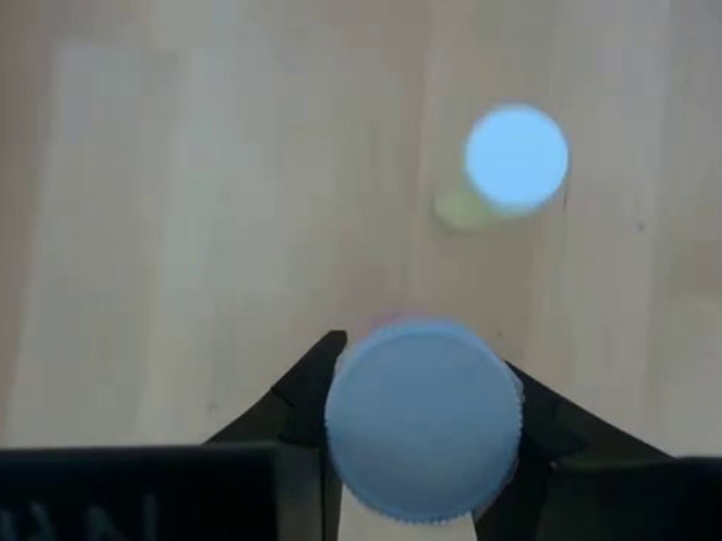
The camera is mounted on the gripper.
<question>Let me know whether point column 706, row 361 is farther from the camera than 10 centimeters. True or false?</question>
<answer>true</answer>
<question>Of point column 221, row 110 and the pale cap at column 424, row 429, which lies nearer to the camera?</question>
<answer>the pale cap at column 424, row 429</answer>
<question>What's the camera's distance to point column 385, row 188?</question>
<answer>18.6 centimeters</answer>
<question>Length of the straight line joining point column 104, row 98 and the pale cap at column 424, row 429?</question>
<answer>18.3 centimeters</answer>
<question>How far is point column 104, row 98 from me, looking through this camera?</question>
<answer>18.5 centimeters</answer>
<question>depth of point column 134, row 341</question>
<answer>18.1 centimeters</answer>
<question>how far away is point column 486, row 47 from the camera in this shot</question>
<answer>19.0 centimeters</answer>
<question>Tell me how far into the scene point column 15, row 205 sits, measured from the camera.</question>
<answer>18.2 centimeters</answer>
